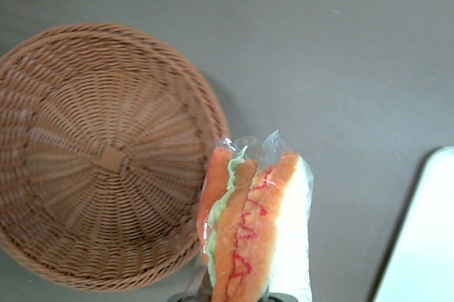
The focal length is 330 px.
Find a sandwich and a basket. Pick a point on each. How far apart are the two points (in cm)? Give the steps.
Sandwich: pixel (249, 232), depth: about 13.3 cm
Basket: pixel (94, 153), depth: about 38.9 cm
Offset across the image: about 20.3 cm
Depth offset = 38.9 - 13.3 = 25.6 cm
Distance = sqrt(offset across the image^2 + depth offset^2) = sqrt(20.3^2 + 25.6^2) = 32.7 cm
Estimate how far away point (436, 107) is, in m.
0.408
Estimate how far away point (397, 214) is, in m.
0.421
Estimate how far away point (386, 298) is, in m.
0.430
